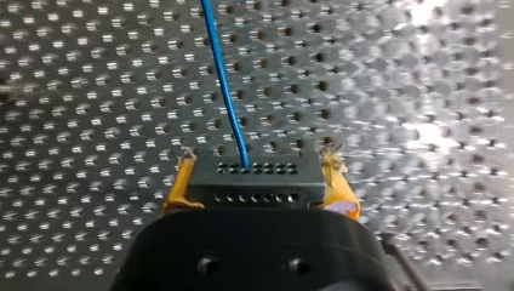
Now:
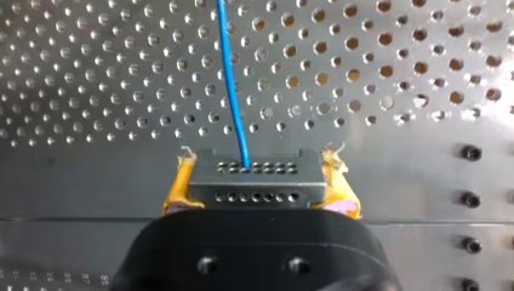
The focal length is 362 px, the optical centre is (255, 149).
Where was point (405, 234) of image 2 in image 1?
out of view
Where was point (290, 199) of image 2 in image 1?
moved
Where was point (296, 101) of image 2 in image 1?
[62, 253]
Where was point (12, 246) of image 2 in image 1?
out of view
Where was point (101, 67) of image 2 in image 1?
out of view
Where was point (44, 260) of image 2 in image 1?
out of view
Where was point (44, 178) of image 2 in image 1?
out of view
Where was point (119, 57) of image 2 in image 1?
out of view
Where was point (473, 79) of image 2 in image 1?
hidden
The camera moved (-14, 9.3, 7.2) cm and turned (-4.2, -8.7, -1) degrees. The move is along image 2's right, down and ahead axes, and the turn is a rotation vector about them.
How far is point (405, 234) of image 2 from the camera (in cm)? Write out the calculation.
Match in image 1: out of view, so can't triangulate
Depth ~ 24.9 cm
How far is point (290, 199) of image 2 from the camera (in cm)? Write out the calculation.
Match in image 1: it moved, so can't triangulate
Depth ~ 10.9 cm
